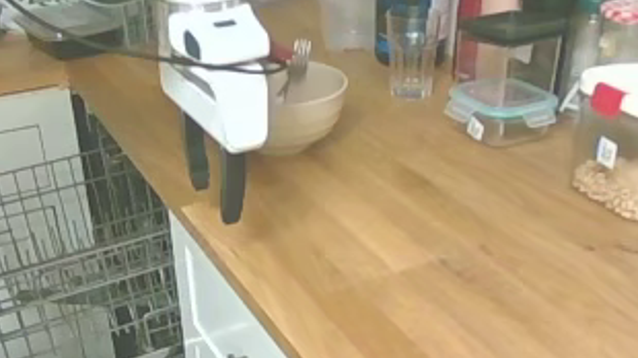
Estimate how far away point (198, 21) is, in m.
0.714
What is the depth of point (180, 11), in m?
0.717
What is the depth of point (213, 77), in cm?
70.3
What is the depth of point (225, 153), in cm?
76.5
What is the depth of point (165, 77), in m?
0.852
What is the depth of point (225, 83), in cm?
70.0
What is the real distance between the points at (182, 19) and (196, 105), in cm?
9.6
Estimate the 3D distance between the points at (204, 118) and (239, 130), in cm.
6.7
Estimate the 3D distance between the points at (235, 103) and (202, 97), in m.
0.067
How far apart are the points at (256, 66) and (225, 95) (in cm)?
4.1
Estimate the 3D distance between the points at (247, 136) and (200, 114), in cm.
7.9
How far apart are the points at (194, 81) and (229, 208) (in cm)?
13.1
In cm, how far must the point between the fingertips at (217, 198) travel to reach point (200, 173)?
4.2
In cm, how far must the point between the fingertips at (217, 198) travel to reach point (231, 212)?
4.8
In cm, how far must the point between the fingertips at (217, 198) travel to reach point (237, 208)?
4.9
